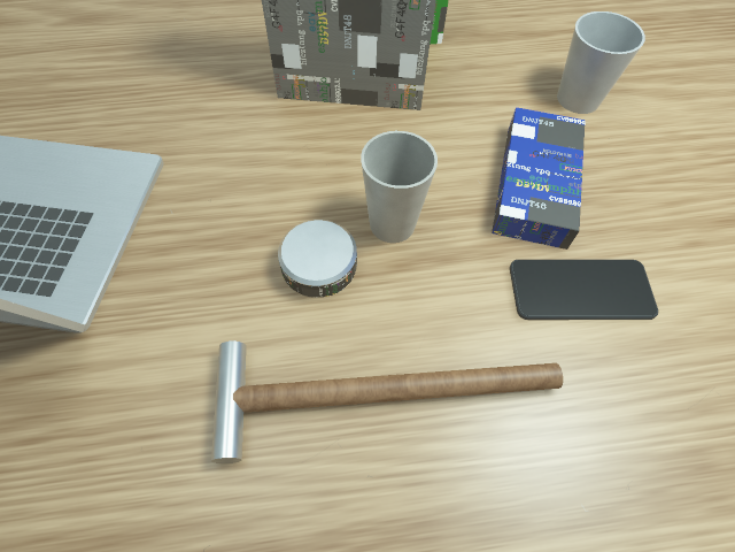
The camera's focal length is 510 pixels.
Relative to the hammer at pixel <350, 392>, the cup at pixel <399, 169> is further back by 9 cm.
From where the picture was taken, the can at pixel <317, 258> is about 54 cm away.
Along the camera's viewing axis, the phone at pixel <581, 290> is 56 cm out.
Between point <223, 386> and point <57, 193>, the one that comes first in depth is point <223, 386>.
The depth of point <1, 470> is 46 cm.
Seen from the camera, point <443, 369> lies at a depth of 52 cm.
